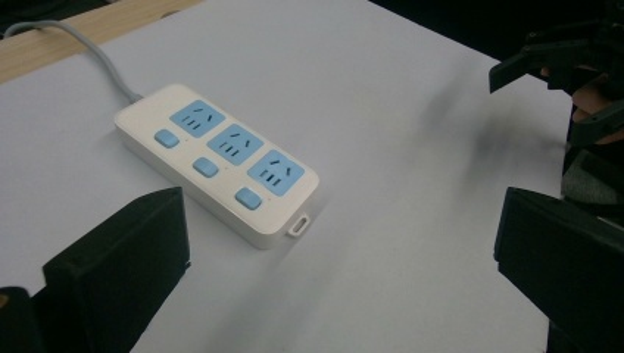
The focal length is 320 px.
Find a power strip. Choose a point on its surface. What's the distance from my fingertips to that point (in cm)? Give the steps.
Where the fingertips would meet: pixel (339, 197), depth ≈ 11.4 cm
Power strip: pixel (234, 172), depth ≈ 24.5 cm
Forward = object depth − fingertip depth = 24.5 − 11.4 = 13.1 cm
Right of the fingertips ≈ -6.9 cm
Down from the fingertips ≈ -1.1 cm
Total distance = √(forward² + right² + down²) = √(13.1² + (-6.9)² + (-1.1)²) = 14.8 cm
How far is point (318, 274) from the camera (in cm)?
24.0
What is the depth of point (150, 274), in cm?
7.2
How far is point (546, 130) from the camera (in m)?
0.40
